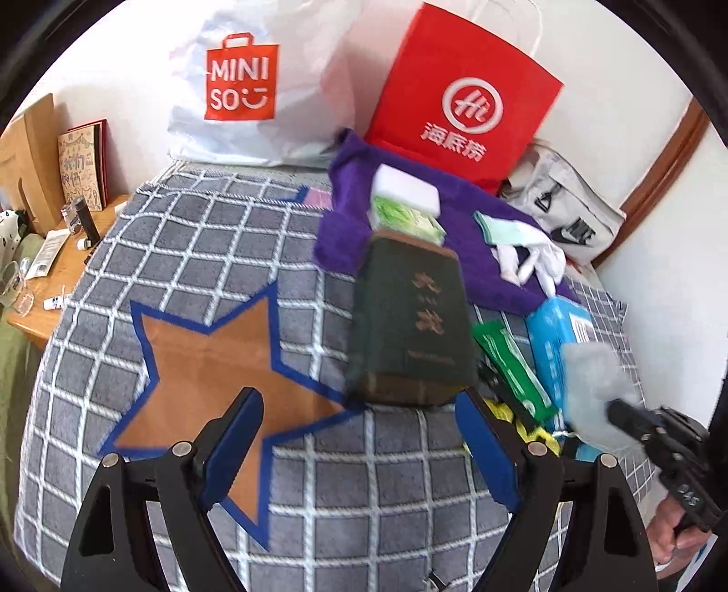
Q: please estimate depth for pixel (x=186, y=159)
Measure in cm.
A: Around 27.9cm
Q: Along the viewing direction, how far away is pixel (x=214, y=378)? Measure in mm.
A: Around 173mm
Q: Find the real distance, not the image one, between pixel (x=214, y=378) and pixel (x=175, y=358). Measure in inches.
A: Around 1.4in
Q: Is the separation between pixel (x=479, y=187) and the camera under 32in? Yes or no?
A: Yes
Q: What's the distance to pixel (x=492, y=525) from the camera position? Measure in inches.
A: Around 6.6in
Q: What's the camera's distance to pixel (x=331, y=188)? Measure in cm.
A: Around 29.3cm
